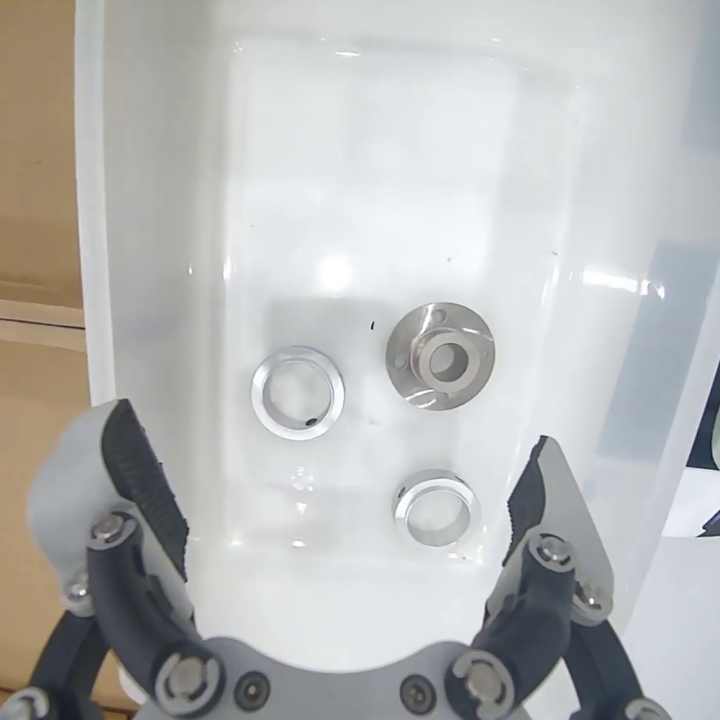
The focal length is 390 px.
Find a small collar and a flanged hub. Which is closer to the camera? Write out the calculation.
Small collar: at (436, 507), depth ≈ 23.0 cm
Flanged hub: at (440, 368), depth ≈ 19.3 cm
Depths: 19.3 < 23.0
Closer to the camera: flanged hub
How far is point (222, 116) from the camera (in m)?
0.18
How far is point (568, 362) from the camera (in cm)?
21.2
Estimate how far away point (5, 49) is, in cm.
17.3
